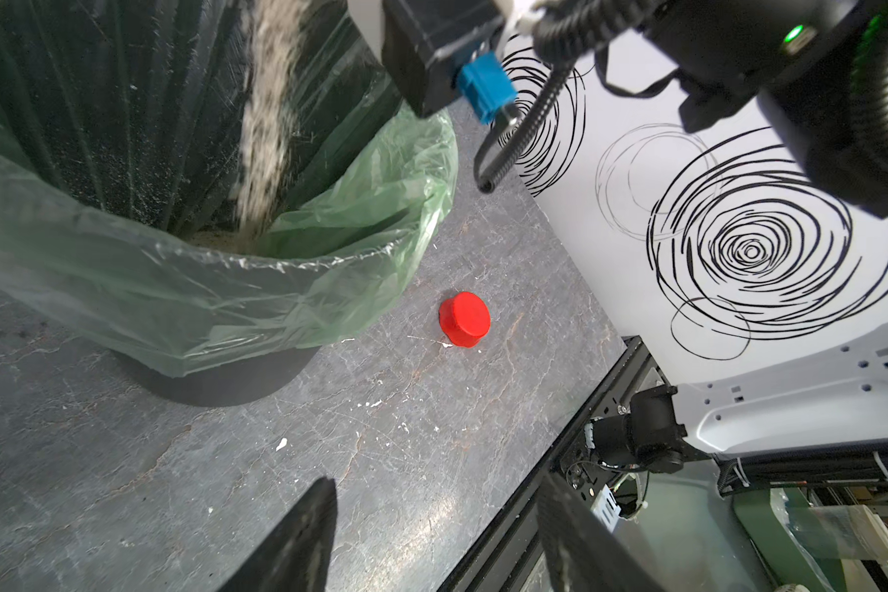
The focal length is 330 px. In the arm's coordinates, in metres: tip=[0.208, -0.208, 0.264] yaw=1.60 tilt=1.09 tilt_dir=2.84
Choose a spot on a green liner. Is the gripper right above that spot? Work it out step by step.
Green liner: at (222, 297)
Where the gripper would land: (278, 498)
Gap right in the image ≈ -0.067 m
Gap up in the image ≈ 0.051 m
Image right, in the arm's axes = (cos(yaw), sin(yaw)) = (cos(1.60), sin(1.60)) = (-0.029, 1.000)
Image up, in the arm's axes = (-sin(yaw), cos(yaw)) = (-1.000, -0.029)
Move = gap right × image right + gap up × image up = -0.067 × (-0.029, 1.000) + 0.051 × (-1.000, -0.029) = (-0.049, -0.068) m
New position = tip + move = (0.208, -0.208) + (-0.049, -0.068) = (0.159, -0.276) m
Length of the move = √((-0.049)² + (-0.068)²) = 0.084 m
Lined up (within 0.02 m)? 0.084 ≥ 0.02, so no
